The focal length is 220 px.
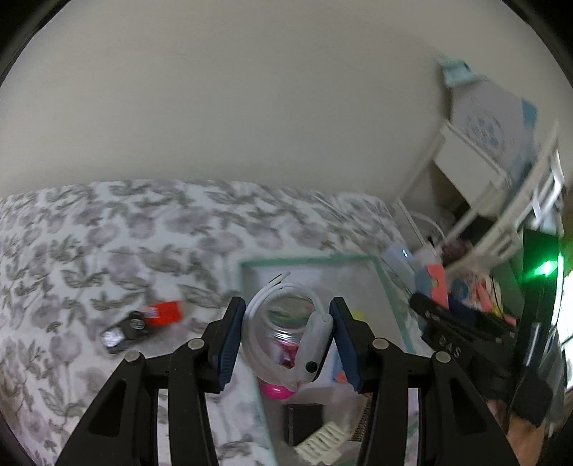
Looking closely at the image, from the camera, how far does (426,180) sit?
0.55m

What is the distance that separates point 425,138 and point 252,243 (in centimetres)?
49.3

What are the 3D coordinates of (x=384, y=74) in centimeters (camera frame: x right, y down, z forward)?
(19.4, -33.8, 30.1)

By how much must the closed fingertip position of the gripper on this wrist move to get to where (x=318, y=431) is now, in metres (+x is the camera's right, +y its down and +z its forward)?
(0.035, 0.160, 0.040)

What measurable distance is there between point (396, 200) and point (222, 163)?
0.48 metres

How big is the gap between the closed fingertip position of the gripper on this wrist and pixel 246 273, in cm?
17.7

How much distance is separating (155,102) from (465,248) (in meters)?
0.91

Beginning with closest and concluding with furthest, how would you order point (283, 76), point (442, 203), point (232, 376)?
point (232, 376) → point (283, 76) → point (442, 203)

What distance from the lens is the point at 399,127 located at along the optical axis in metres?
0.40

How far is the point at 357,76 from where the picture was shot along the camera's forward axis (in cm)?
30.6

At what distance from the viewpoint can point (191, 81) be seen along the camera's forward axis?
26.7cm

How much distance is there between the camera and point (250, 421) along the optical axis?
19.0cm

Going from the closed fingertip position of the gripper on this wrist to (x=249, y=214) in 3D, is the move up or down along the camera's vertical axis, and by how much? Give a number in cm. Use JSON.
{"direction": "up", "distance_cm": 9.0}

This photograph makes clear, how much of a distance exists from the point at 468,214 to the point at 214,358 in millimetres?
511

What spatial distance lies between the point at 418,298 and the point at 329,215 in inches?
11.26

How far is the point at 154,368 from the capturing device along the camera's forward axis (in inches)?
2.52

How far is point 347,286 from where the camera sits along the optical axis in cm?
33.6

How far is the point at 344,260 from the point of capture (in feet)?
1.13

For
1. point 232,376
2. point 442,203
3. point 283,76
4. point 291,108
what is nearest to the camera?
point 232,376

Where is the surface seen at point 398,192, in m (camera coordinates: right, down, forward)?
(0.326, -0.155, 0.561)

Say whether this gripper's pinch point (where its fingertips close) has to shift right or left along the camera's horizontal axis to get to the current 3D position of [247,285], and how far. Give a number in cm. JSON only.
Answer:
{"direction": "left", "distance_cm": 5.1}

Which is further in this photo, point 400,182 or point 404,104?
point 400,182

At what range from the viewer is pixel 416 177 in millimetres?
506

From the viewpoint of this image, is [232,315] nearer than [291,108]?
Yes

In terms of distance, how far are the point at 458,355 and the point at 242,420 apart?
0.23m

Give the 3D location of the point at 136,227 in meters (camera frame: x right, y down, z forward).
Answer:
(-0.242, -0.030, 0.299)
